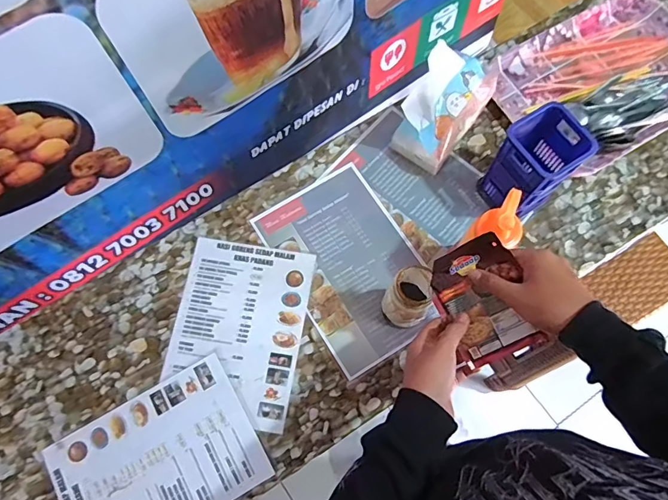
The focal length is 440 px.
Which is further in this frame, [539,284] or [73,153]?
[73,153]

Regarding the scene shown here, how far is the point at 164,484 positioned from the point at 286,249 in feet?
1.35

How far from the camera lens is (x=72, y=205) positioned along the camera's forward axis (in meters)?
1.09

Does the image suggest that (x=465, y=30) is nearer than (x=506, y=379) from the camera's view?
No

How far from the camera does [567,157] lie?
2.274 ft

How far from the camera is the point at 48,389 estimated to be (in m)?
0.70

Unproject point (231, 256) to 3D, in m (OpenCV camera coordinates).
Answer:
(-0.177, 0.013, 0.771)

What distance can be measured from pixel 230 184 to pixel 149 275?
69.0cm

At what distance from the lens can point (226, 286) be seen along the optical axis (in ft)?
2.46

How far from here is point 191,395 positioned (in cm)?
69.1

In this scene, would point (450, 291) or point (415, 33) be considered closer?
point (450, 291)

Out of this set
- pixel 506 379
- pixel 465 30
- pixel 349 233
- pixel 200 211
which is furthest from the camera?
pixel 465 30

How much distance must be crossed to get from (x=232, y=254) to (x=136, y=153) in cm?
48.8

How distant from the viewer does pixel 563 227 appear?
0.77 metres

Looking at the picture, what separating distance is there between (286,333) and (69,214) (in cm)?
73.9

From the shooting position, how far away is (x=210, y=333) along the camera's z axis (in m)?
0.72

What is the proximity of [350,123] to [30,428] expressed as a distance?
1262mm

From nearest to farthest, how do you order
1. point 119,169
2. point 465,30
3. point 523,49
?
point 523,49
point 119,169
point 465,30

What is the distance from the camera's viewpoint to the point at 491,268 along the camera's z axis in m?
0.53

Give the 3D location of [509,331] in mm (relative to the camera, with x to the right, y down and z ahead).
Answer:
(208, 98, 520)

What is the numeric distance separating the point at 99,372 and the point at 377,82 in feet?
4.01

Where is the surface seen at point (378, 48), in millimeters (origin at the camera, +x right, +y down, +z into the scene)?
(137, -613, 1400)

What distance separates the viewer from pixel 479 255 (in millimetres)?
536
